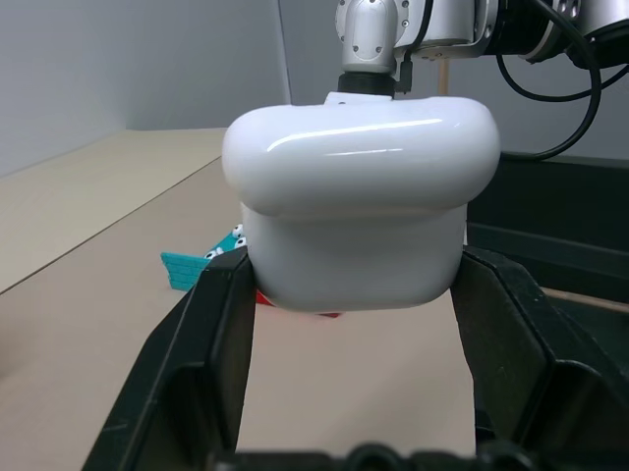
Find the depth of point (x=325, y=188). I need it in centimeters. 6.8 centimeters
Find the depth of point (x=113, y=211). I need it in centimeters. 47.3 centimeters
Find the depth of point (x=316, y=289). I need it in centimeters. 8.8 centimeters
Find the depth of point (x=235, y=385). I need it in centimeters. 7.1 centimeters
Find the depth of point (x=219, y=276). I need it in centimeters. 7.8 centimeters
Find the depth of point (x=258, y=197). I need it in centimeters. 6.9 centimeters
